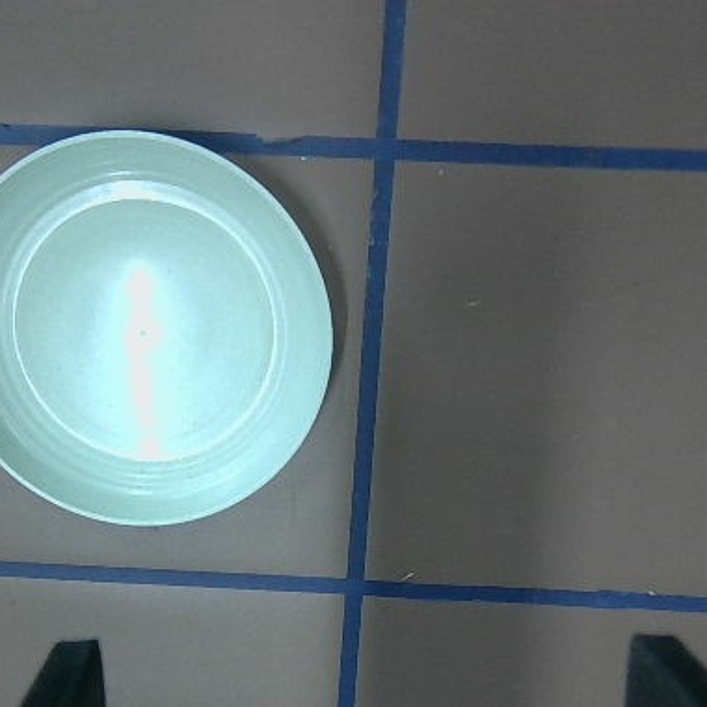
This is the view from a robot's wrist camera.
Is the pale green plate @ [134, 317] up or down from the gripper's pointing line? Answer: up
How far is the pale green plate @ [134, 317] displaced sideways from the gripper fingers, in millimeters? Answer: 104 mm to the left
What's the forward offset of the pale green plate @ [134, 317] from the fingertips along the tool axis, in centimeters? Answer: ~30.2 cm
